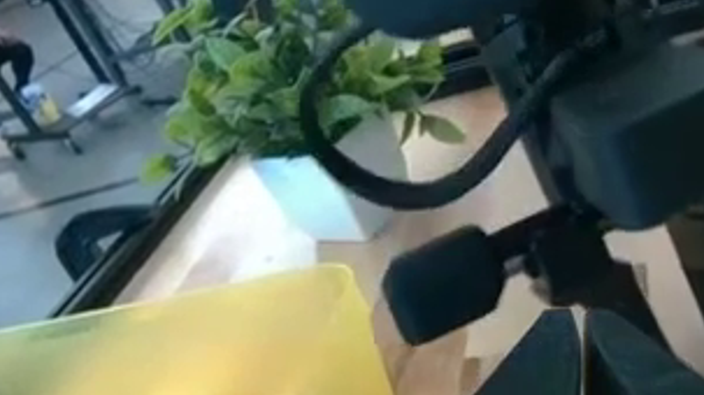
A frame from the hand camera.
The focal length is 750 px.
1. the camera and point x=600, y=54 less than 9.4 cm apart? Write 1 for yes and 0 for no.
0
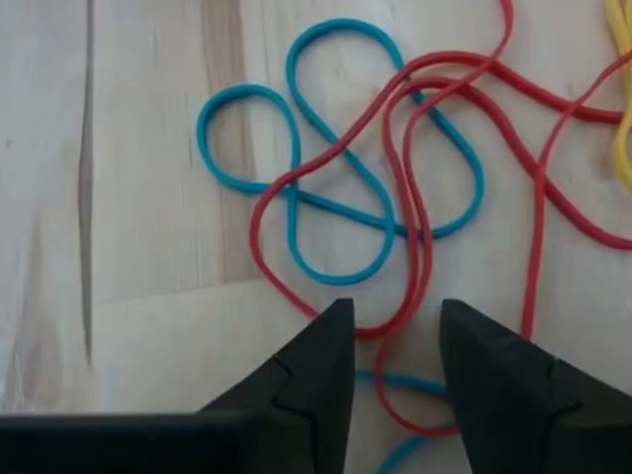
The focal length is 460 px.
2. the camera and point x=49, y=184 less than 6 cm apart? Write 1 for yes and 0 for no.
0
